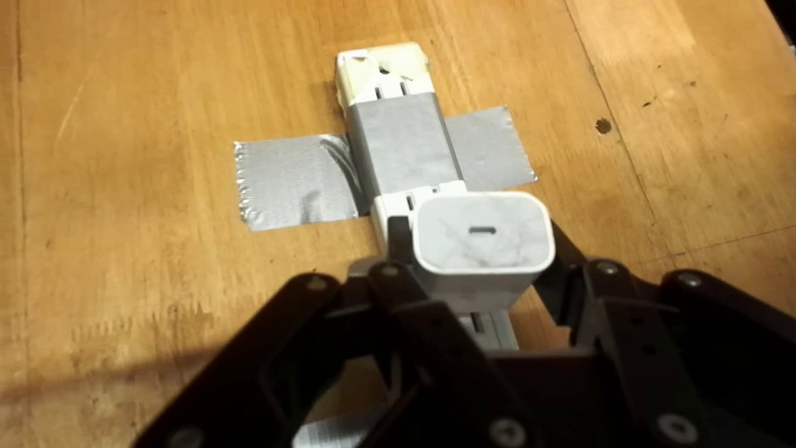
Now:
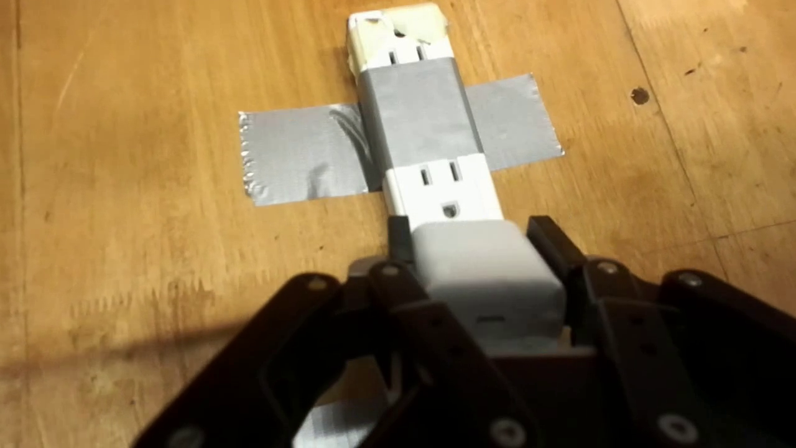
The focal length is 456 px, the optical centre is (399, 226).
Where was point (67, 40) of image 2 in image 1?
[67, 74]
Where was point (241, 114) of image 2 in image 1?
[236, 144]
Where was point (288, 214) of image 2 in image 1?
[283, 238]
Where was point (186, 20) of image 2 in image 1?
[183, 56]
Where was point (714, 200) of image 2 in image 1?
[671, 220]
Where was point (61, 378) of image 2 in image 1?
[63, 401]
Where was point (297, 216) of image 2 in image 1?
[291, 240]
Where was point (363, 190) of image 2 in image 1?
[353, 215]
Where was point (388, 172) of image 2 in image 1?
[376, 198]
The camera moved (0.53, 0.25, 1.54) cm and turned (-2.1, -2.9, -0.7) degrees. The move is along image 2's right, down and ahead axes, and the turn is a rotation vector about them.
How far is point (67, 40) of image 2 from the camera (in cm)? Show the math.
In image 1: (67, 74)
Lens distortion: small
Corrected for the turn = (67, 74) rotated by (2.1, 2.9, 0.7) degrees = (99, 57)
Parallax in x = 99 − 67 = 32 px
Pixels from centre = 99 − 399 = -300 px
Depth = (focal length × move right − pixels from centre × move ahead) ÷ parallax = (456 × 0.53 − (-300) × 1.54) ÷ 32 = (241.68 − (-462)) ÷ 32 = 703.68 ÷ 32 = 22.0 cm
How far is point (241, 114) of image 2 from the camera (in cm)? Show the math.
In image 1: (236, 144)
Lens distortion: small
Corrected for the turn = (236, 144) rotated by (2.1, 2.9, 0.7) degrees = (262, 126)
Parallax in x = 262 − 241 = 21 px
Pixels from centre = 262 − 399 = -137 px
Depth = (focal length × move right − pixels from centre × move ahead) ÷ parallax = (456 × 0.53 − (-137) × 1.54) ÷ 21 = (241.68 − (-210.98)) ÷ 21 = 452.66 ÷ 21 = 21.6 cm
